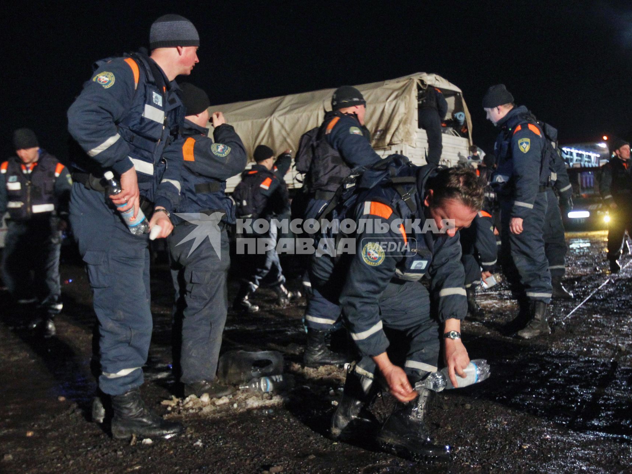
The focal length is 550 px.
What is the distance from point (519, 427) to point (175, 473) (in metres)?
1.75

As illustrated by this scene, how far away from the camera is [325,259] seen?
2840 millimetres

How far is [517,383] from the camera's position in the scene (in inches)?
141

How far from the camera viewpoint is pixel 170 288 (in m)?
8.59

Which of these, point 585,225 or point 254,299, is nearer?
point 254,299

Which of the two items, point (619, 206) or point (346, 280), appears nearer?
point (346, 280)

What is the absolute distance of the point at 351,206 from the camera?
2661mm

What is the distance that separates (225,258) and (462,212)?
5.30 ft

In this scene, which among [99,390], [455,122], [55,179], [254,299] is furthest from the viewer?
[455,122]

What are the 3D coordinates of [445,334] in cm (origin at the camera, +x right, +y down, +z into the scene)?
(63, 47, 266)

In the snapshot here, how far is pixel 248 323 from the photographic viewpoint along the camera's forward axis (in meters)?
5.77

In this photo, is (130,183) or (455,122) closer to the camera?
(130,183)

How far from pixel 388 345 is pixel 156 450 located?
1.27 metres

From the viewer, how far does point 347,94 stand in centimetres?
463

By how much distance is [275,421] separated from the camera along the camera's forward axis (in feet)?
9.99

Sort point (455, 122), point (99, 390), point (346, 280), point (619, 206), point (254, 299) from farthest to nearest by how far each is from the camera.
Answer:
point (455, 122)
point (619, 206)
point (254, 299)
point (99, 390)
point (346, 280)

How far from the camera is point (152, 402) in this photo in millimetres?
3413

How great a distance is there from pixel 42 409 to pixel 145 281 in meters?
1.08

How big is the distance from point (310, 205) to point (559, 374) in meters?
2.30

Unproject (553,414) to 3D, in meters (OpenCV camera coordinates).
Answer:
(1.32, 0.99, 3.06)

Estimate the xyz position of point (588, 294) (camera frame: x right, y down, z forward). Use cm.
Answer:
(334, 70, 675)

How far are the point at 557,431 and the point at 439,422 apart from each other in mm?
592

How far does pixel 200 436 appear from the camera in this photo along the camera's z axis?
9.38 feet
